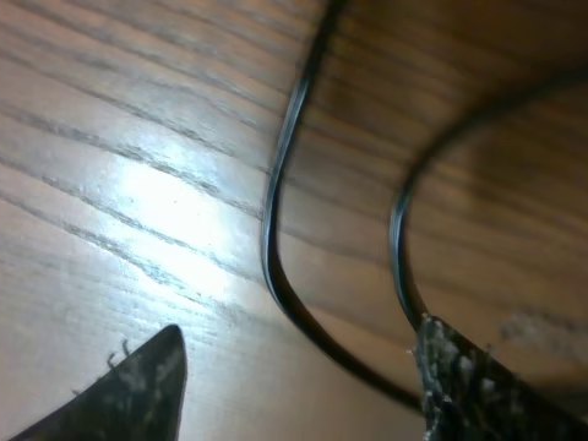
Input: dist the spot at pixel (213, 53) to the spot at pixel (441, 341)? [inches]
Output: 3.7 in
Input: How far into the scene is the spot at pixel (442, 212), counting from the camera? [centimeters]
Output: 13.1 cm
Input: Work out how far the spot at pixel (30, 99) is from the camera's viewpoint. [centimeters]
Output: 12.0 cm
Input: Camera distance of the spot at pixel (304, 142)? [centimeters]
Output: 12.2 cm
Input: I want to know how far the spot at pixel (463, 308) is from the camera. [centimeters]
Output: 14.9 cm
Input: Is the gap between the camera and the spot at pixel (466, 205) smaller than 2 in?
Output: no
